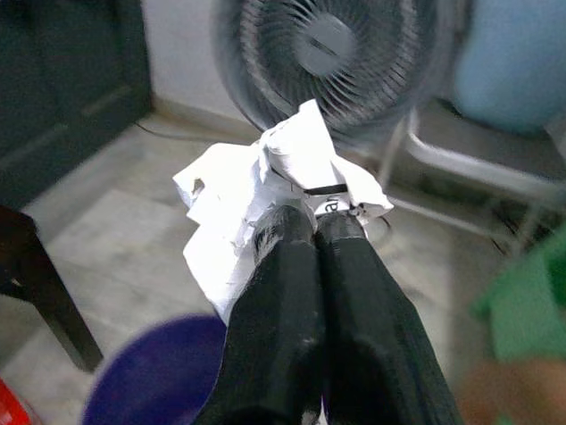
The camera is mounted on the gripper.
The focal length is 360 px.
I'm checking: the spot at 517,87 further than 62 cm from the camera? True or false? True.
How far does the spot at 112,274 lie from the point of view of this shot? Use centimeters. About 91.3 cm.
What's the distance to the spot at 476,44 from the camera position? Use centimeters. About 86.7 cm.
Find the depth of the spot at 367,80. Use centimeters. About 40.8 cm.
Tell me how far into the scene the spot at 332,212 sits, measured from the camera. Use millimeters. About 97 mm.
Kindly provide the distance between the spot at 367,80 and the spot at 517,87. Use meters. About 0.666 m.
